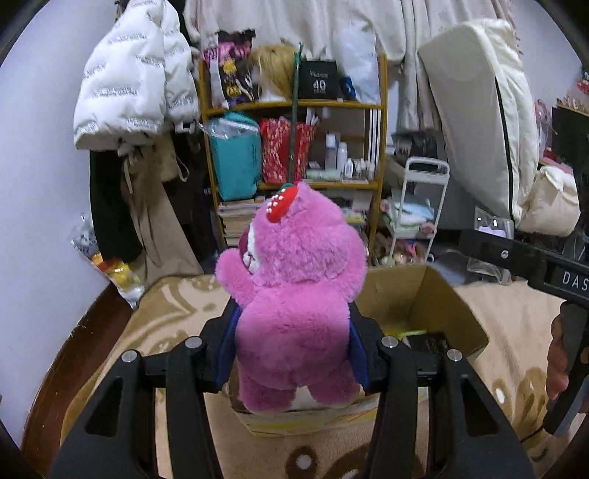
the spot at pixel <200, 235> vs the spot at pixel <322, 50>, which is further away spot at pixel <200, 235>
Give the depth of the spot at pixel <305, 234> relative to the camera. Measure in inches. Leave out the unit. 3.5
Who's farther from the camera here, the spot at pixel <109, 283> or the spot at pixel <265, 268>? spot at pixel <109, 283>
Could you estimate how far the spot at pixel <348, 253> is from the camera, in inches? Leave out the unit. 3.9
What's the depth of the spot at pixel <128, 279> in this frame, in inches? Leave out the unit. 31.1
